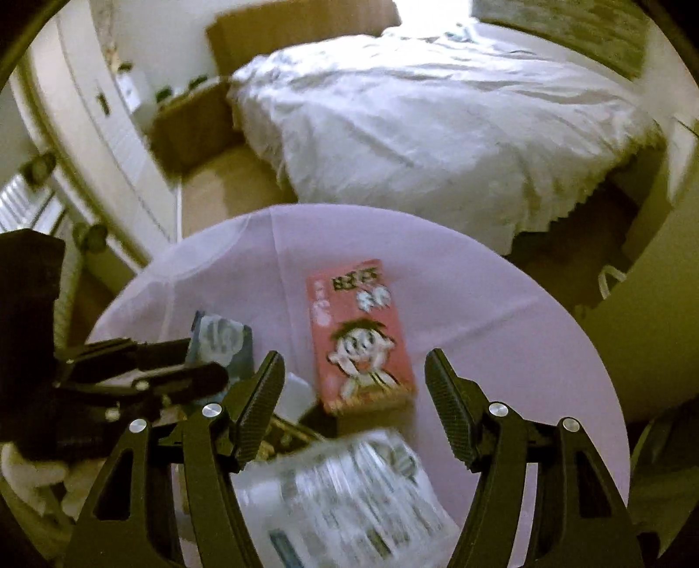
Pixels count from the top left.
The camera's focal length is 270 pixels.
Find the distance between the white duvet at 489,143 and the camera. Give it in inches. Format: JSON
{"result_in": 15.2}
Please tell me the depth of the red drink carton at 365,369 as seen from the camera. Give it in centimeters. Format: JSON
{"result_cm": 13.1}
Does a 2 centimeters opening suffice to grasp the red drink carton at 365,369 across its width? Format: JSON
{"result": false}
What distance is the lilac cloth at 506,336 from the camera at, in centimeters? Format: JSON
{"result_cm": 16.1}
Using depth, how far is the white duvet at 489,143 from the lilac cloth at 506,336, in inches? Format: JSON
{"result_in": 15.6}
